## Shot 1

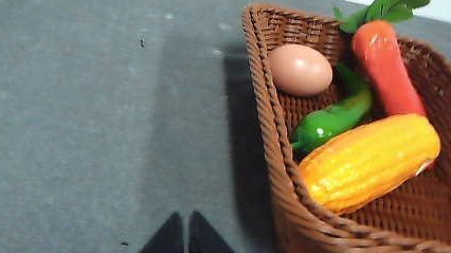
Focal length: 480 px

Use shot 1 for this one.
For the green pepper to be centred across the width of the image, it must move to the left.
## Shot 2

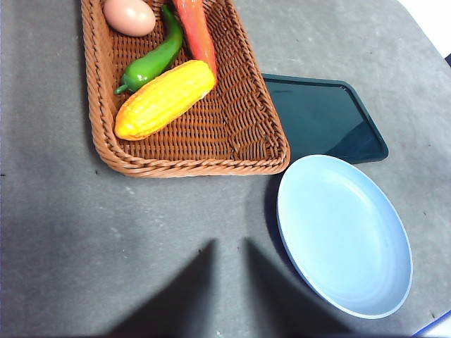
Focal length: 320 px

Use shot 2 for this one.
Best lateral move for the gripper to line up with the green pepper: left.
